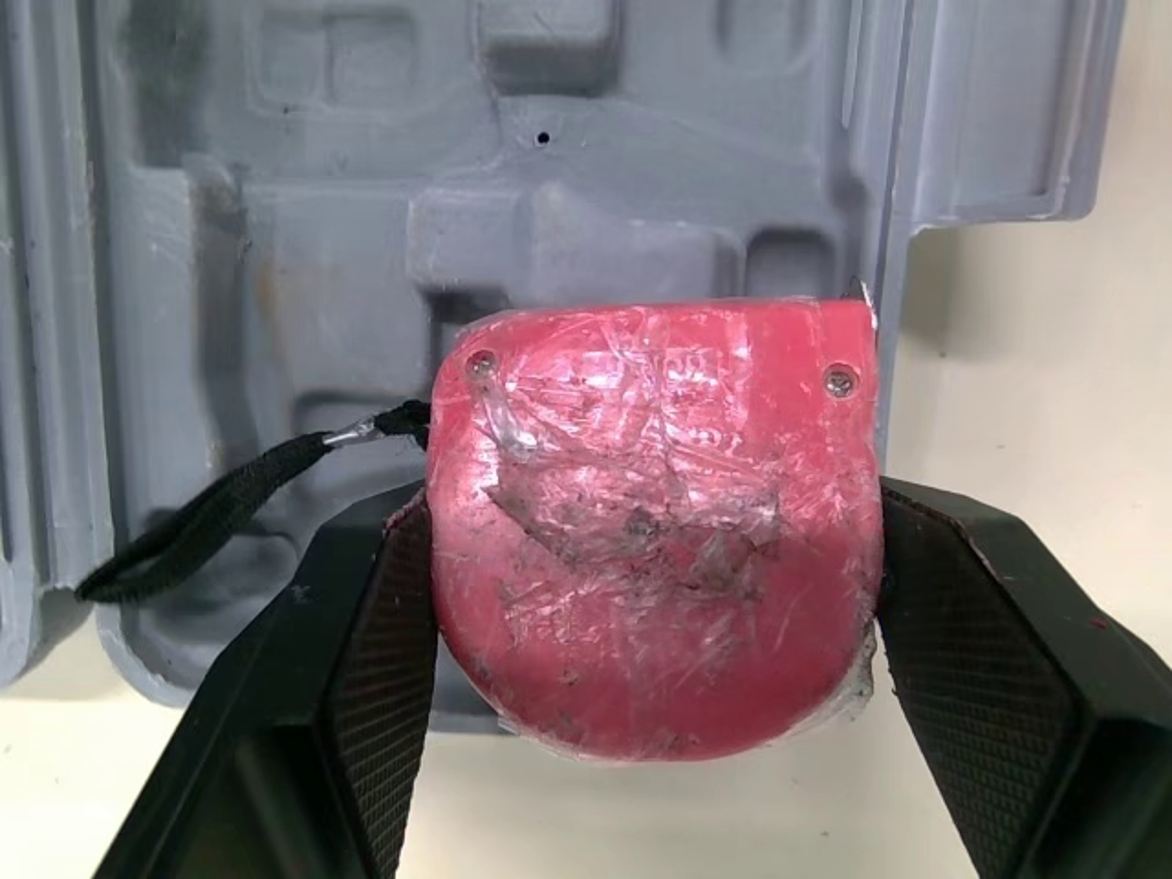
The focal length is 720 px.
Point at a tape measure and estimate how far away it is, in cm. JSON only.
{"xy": [652, 531], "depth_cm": 8.4}
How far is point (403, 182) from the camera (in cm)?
11.1
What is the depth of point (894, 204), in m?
0.10
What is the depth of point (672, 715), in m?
0.08
